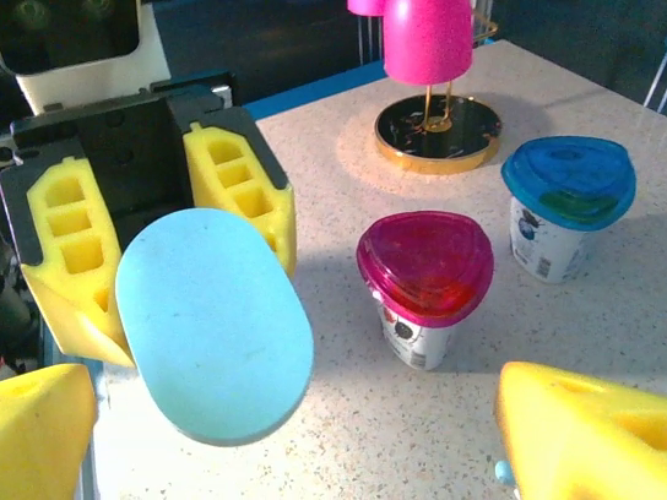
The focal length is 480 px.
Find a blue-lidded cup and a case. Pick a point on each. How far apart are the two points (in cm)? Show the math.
Blue-lidded cup: pixel (565, 200), depth ≈ 37.0 cm
Case: pixel (213, 321), depth ≈ 11.3 cm
Offset across the image ≈ 23.7 cm
Depth offset = 37.0 - 11.3 = 25.7 cm
Total distance = √(offset across the image² + depth offset²) = √(23.7² + 25.7²) = 35.0 cm
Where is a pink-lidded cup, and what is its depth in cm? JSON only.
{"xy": [422, 280], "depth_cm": 32.9}
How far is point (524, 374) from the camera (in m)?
0.083
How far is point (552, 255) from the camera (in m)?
0.402
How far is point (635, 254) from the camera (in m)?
0.442
